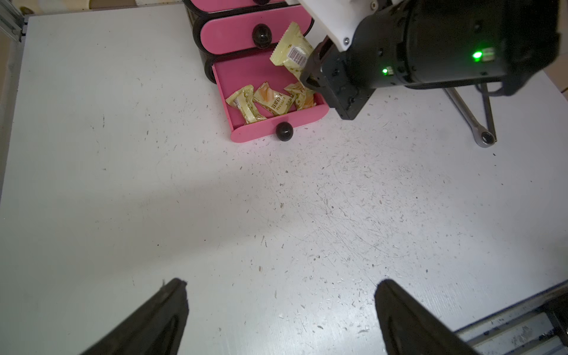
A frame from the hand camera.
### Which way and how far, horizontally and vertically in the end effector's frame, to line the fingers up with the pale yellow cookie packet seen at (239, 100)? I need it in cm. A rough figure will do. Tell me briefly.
It's 7 cm to the left and 5 cm up.

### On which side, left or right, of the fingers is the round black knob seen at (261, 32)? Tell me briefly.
Left!

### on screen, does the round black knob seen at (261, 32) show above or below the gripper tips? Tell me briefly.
The round black knob seen at (261, 32) appears above the gripper tips in the image.

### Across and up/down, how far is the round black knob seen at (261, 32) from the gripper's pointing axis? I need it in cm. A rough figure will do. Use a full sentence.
The gripper should go 3 cm to the left and 13 cm up.

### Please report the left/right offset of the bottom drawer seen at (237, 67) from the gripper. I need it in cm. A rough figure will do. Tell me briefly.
Approximately 9 cm to the left.

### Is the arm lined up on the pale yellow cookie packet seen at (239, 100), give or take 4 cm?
no

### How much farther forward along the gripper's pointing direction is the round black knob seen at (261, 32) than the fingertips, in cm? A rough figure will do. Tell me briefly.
Around 29 cm forward.

